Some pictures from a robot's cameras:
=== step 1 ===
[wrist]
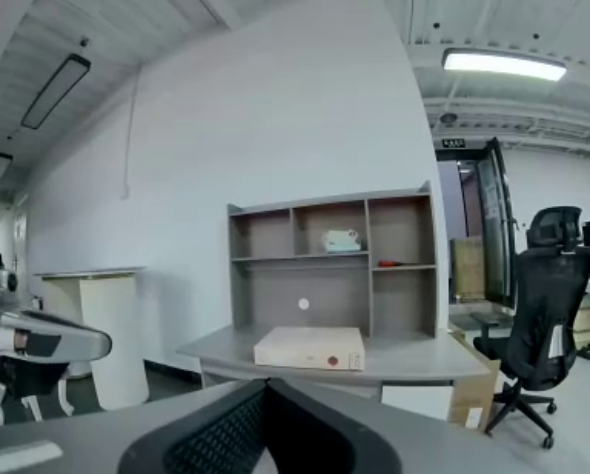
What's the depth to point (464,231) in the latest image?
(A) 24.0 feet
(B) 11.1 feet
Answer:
(B) 11.1 feet
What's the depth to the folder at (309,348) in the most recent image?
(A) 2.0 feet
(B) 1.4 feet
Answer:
(A) 2.0 feet
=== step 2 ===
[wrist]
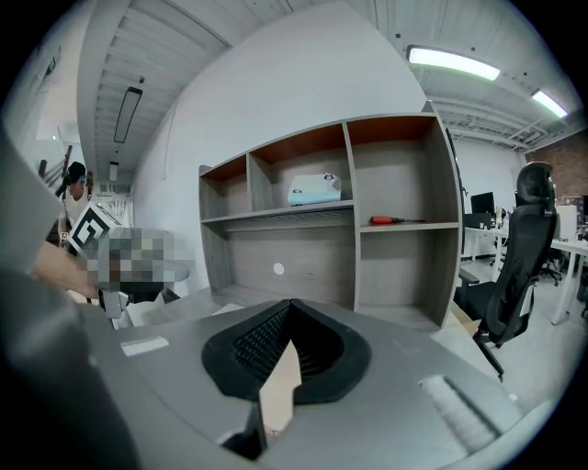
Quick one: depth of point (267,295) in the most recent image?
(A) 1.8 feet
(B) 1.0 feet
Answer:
(A) 1.8 feet
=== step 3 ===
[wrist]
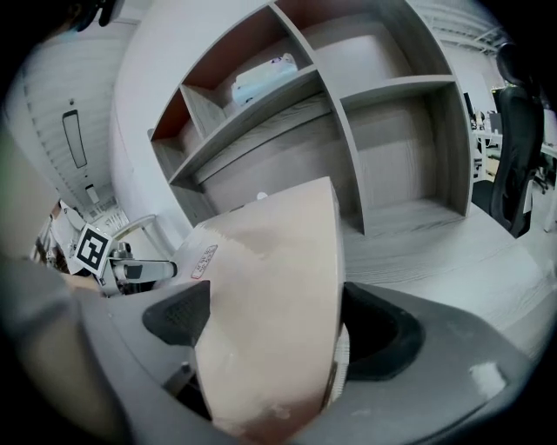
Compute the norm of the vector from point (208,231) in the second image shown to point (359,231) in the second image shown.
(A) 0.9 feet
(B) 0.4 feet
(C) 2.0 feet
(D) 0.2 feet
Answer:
(C) 2.0 feet
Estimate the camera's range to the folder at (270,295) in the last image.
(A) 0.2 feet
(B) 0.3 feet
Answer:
(A) 0.2 feet
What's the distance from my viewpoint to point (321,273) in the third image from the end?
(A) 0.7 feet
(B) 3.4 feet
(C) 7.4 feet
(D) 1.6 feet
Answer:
(B) 3.4 feet
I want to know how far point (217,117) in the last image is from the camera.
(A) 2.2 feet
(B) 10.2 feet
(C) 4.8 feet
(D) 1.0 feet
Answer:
(D) 1.0 feet
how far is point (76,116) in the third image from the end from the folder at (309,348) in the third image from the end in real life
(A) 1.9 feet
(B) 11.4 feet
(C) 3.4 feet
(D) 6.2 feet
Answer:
(B) 11.4 feet
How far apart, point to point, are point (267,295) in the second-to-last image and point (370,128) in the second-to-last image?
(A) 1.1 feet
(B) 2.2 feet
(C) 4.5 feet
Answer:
(B) 2.2 feet
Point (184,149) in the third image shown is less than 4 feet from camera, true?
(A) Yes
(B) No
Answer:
(A) Yes
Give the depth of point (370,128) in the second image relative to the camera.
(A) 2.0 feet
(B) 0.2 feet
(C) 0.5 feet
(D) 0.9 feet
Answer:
(D) 0.9 feet
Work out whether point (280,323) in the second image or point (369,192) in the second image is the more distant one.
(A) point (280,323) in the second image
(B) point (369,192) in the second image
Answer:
(B) point (369,192) in the second image
